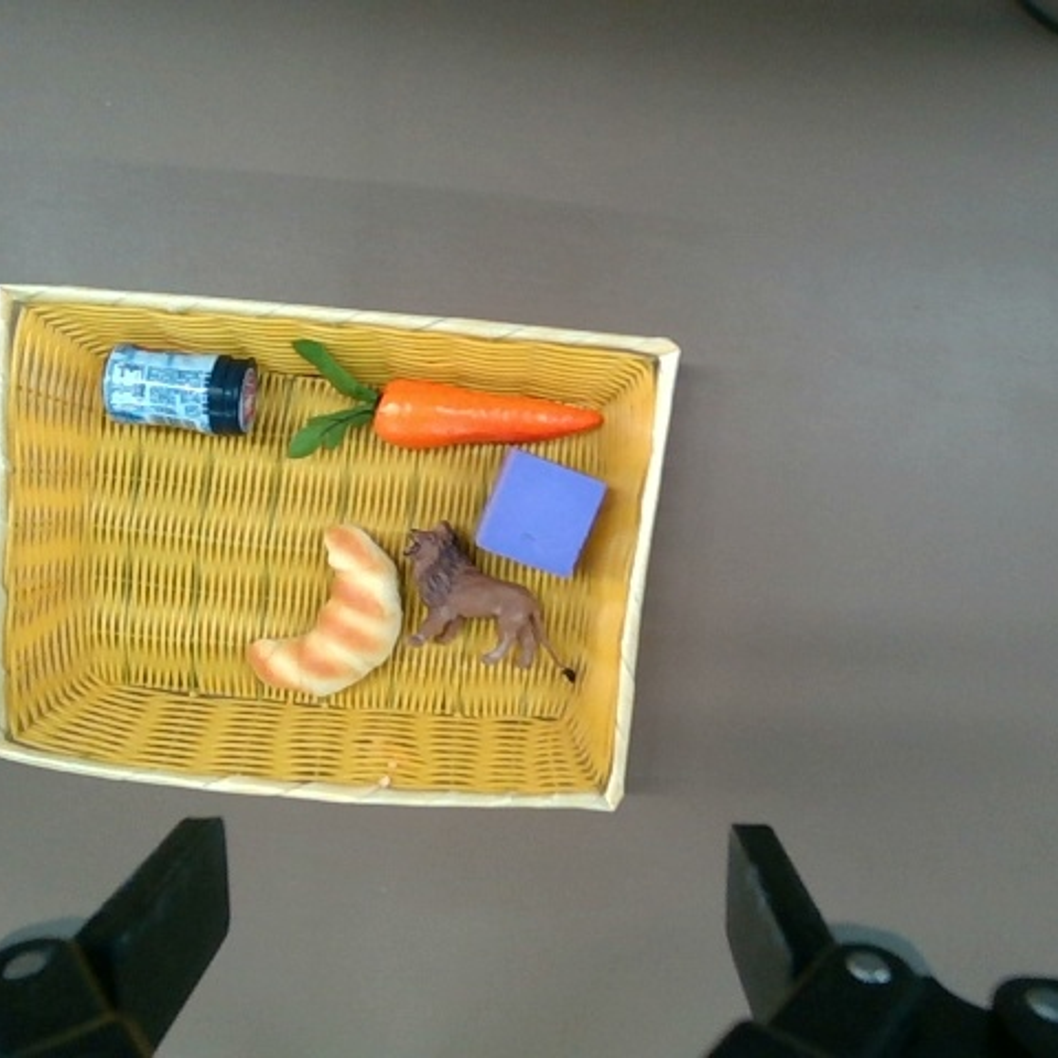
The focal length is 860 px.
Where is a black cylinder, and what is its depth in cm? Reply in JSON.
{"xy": [184, 391], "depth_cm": 49.8}
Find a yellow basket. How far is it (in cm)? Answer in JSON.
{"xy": [31, 554], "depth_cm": 51.7}
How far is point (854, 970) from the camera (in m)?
0.10
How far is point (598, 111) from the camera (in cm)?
54.5
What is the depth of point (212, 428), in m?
0.51
